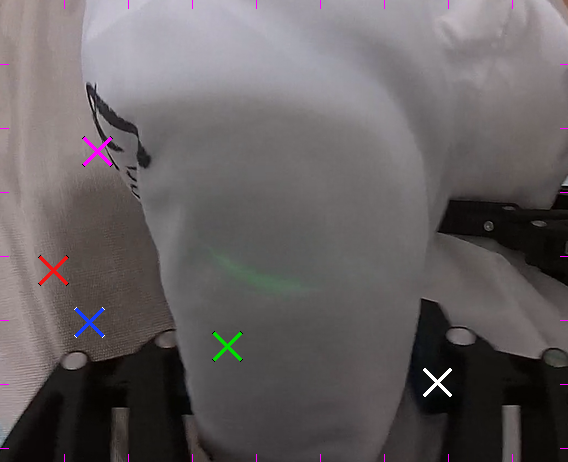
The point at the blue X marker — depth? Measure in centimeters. 11.9 cm.
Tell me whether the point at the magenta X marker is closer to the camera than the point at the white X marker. No.
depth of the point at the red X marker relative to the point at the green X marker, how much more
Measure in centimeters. 4.8 cm.
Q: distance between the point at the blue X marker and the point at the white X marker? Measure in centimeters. 12.5 cm.
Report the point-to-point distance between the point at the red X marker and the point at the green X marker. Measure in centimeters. 9.5 cm.
